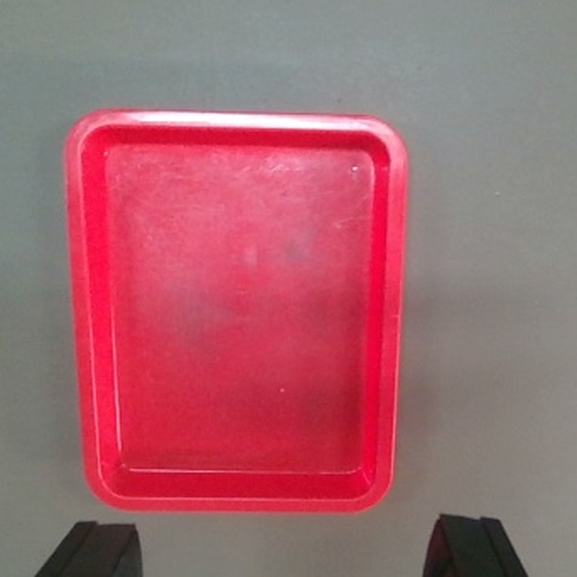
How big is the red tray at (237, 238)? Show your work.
True size ≈ 32.9 cm
Opposite edges: (232, 508), (237, 113)
Size in the image = √((237 - 232)² + (508 - 113)²) = 395 px
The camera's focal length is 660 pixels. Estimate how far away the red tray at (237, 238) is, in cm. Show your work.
Distance from the camera = focal length · true size / size in the image = 660 · 32.9 / 395 = 55.0 cm
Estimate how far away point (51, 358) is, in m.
0.564
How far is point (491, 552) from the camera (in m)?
0.201
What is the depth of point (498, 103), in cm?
52.5
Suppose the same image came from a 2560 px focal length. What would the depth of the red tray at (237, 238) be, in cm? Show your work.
Distance from the camera = focal length · true size / size in the image = 2560 · 32.9 / 395 = 213.2 cm
